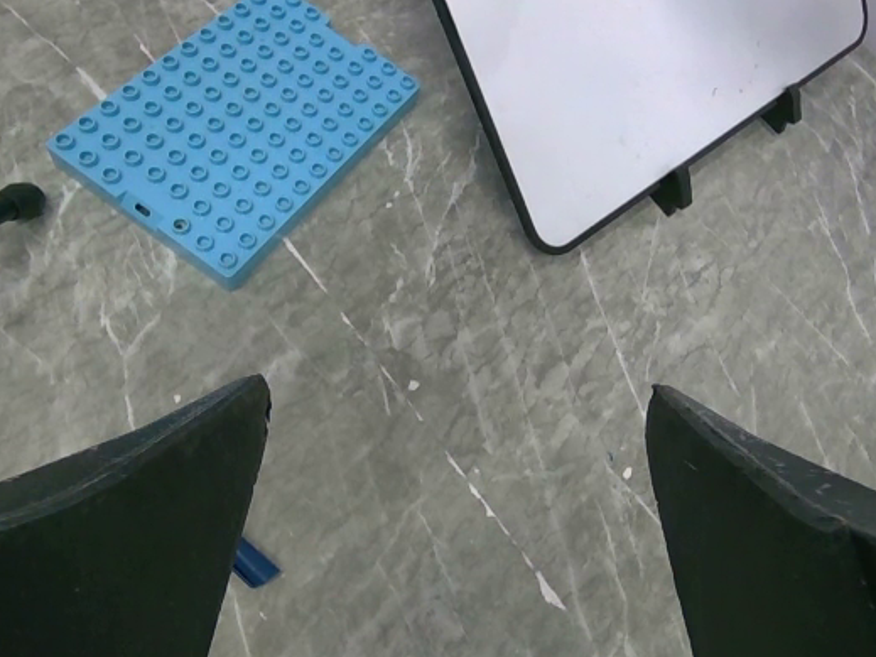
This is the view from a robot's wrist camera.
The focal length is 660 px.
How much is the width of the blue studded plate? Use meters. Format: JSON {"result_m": 0.130}
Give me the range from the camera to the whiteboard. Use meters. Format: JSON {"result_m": 0.424}
